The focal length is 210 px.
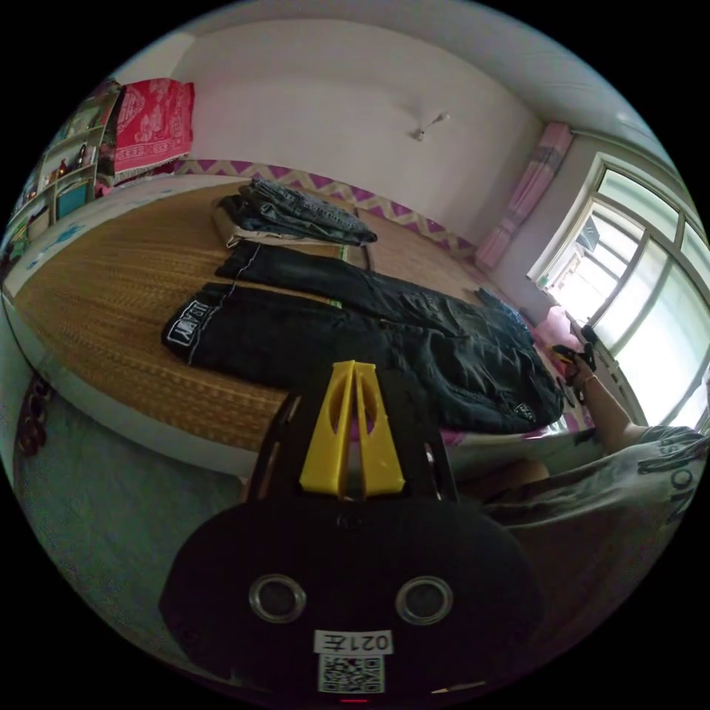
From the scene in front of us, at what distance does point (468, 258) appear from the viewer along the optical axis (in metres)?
2.277

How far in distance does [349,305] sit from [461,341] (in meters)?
0.286

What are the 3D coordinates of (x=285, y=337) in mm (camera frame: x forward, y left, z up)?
(296, 106, 36)

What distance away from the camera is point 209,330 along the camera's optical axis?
240mm

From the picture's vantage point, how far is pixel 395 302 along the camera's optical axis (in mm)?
552

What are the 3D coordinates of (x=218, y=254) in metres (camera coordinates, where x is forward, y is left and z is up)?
(0.393, 0.331, 0.254)

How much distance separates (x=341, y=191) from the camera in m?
1.762

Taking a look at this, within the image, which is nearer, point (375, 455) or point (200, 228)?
point (375, 455)

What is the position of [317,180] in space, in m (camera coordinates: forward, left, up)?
(1.649, 0.417, 1.867)

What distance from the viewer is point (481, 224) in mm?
1972

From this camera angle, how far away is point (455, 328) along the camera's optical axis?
614mm

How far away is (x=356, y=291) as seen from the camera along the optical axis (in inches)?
19.26

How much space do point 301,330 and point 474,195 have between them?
271.5 cm

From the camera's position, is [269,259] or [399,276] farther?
[399,276]

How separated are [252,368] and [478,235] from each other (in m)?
2.924

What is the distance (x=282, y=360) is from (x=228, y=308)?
131mm

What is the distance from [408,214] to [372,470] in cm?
259.7

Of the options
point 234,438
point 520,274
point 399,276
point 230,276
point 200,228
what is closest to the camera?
point 234,438

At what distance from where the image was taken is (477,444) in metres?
0.367

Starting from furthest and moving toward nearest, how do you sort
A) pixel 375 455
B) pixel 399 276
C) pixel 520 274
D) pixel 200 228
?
pixel 520 274 → pixel 399 276 → pixel 200 228 → pixel 375 455

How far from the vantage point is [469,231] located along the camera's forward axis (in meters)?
2.058

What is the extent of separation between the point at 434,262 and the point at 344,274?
936mm
